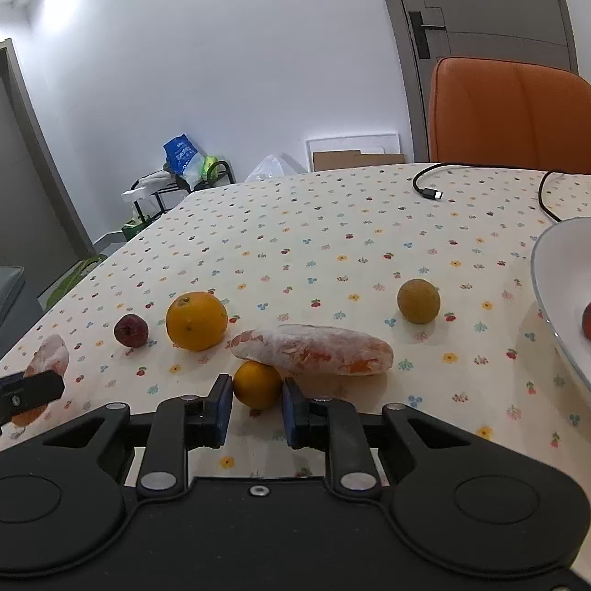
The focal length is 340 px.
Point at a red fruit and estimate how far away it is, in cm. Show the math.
Position in the image: (131, 330)
Opposite edges: (120, 319), (144, 344)
Apparent size = sqrt((144 - 120)^2 + (344 - 319)^2) = 35 px
Actual size: about 2.5 cm
Distance = focal length * actual size / apparent size = 340 * 2.5 / 35 = 24.3 cm
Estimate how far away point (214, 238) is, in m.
0.357
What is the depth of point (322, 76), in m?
1.319
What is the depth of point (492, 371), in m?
0.142
